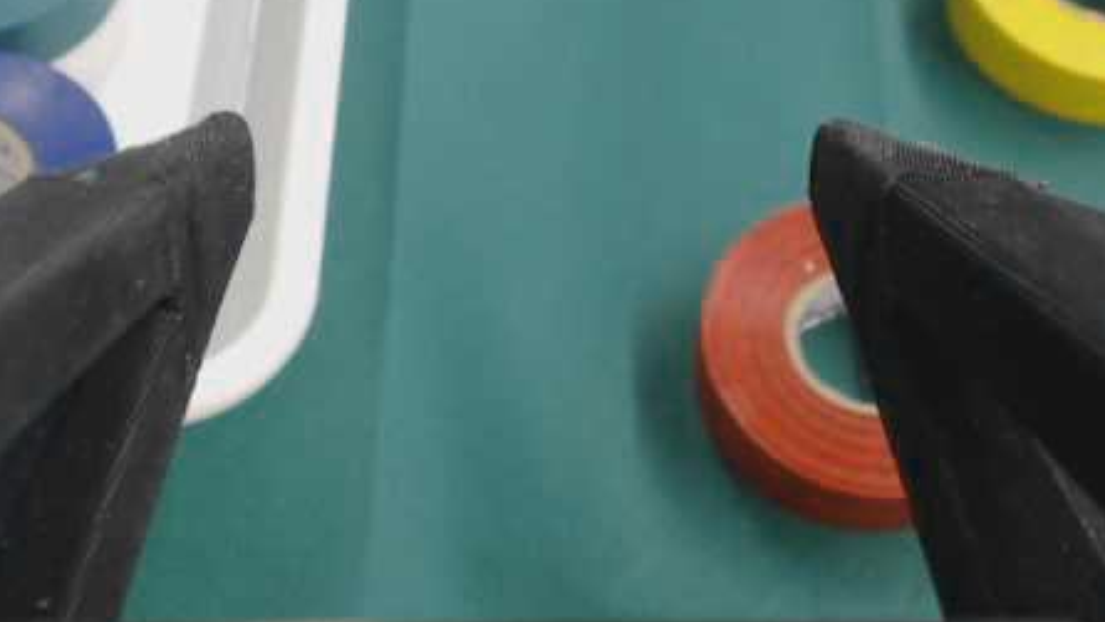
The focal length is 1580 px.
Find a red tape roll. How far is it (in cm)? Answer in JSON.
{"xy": [791, 377], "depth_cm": 34.0}
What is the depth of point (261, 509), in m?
0.334
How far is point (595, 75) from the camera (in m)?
0.410
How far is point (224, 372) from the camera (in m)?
0.307
